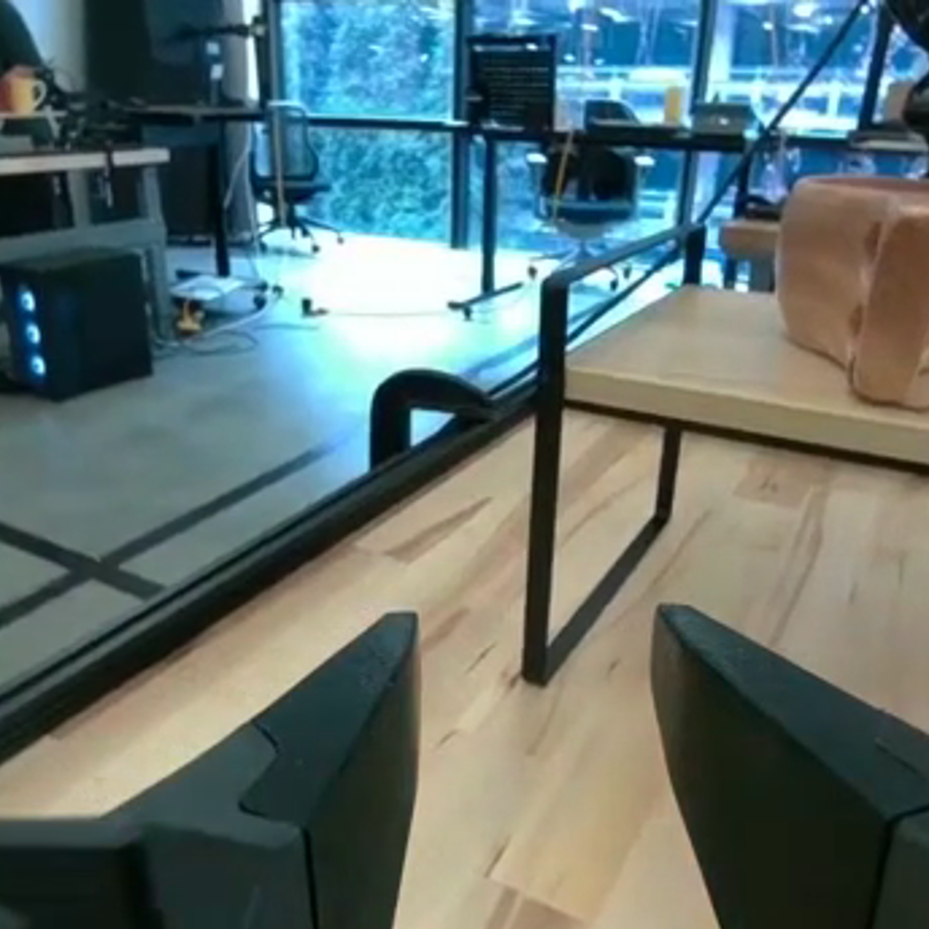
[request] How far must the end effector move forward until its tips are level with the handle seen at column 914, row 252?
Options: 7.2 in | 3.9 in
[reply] 7.2 in
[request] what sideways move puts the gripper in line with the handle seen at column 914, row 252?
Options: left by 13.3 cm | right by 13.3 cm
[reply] right by 13.3 cm
